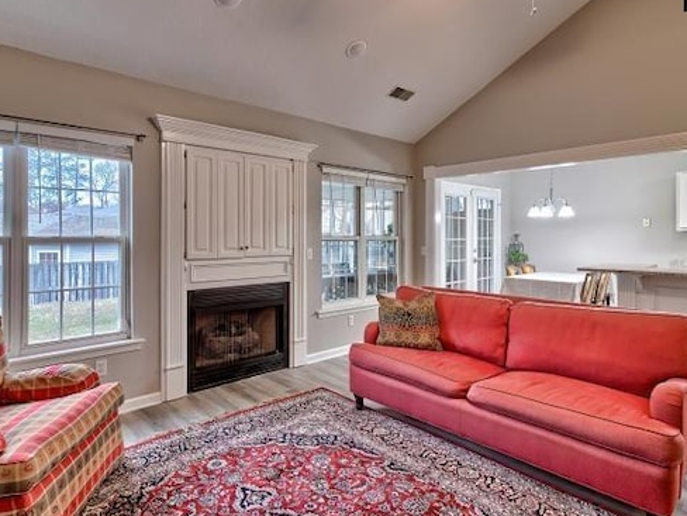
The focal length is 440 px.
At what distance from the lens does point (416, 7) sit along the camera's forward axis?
354cm

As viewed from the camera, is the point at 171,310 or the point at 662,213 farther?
the point at 662,213

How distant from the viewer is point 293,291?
4.54 m

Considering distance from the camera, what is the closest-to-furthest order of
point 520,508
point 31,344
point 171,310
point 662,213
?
point 520,508 → point 31,344 → point 171,310 → point 662,213

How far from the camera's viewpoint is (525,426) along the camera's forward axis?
236 centimetres

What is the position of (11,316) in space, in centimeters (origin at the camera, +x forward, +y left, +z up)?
(305, 226, -40)

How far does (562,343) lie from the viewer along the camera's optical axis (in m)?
2.77

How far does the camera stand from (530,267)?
6.57 m

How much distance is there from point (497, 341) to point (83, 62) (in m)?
3.62

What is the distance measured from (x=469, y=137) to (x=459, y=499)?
158 inches

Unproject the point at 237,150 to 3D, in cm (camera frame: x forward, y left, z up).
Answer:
(403, 98, 100)

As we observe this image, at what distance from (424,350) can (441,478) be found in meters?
1.03

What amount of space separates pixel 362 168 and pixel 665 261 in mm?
4582

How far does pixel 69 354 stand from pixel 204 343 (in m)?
1.06

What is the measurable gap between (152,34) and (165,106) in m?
0.62

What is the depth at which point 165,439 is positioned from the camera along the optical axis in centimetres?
293

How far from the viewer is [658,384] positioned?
7.66 ft

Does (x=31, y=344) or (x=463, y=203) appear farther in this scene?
(x=463, y=203)

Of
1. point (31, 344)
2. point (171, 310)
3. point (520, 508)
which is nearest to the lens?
point (520, 508)

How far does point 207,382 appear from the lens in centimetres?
396

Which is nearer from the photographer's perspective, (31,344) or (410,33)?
(31,344)

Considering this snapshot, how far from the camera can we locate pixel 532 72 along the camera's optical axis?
4446 mm

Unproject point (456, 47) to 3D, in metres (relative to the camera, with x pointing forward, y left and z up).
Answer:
(4.15, -1.10, 2.03)
